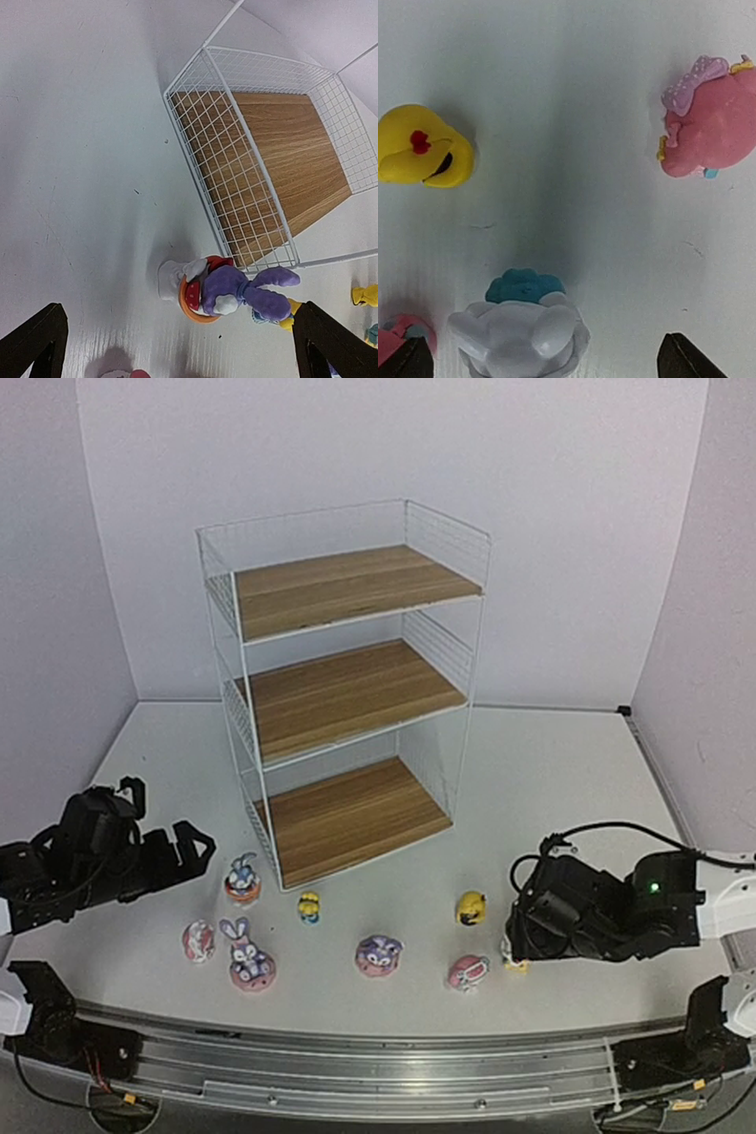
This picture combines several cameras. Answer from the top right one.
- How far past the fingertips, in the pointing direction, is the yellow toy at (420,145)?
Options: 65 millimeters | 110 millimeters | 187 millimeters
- 65 millimeters
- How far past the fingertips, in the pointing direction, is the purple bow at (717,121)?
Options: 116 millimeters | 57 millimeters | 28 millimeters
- 57 millimeters
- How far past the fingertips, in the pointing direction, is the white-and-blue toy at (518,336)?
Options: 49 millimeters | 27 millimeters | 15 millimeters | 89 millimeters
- 15 millimeters
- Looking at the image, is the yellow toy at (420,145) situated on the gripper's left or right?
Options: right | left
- left
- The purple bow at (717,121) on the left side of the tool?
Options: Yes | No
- No
